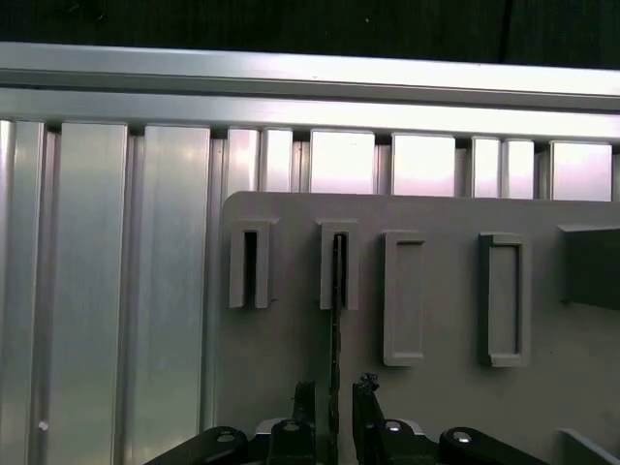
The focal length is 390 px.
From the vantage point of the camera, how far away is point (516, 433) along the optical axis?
0.177 metres

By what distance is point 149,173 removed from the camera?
0.592 feet

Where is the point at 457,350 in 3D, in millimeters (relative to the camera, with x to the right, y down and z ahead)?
(69, 52, 177)

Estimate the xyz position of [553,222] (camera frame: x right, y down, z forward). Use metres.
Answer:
(0.116, -0.007, 0.181)

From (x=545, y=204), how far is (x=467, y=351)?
0.258ft

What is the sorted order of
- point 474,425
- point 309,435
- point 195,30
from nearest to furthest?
point 309,435
point 474,425
point 195,30

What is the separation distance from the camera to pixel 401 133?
18.5cm

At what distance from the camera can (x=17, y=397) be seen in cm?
17.6

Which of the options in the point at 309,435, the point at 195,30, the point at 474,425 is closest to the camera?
the point at 309,435

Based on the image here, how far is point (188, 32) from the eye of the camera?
0.995 m

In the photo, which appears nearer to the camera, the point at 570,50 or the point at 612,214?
the point at 612,214

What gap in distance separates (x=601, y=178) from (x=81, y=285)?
0.839 ft

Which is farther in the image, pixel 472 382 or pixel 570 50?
pixel 570 50

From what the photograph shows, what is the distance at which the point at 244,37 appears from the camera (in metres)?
0.999

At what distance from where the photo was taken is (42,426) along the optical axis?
17.8cm

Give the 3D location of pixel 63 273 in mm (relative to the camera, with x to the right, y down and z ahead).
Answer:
(-115, 17, 178)

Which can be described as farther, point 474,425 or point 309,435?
point 474,425

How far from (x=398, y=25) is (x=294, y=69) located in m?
0.994

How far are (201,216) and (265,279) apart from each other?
0.168 feet

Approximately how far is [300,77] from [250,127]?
0.034 metres

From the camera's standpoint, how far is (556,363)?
0.586 ft

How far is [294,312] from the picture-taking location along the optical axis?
0.577 ft

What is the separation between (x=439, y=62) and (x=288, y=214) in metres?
0.105
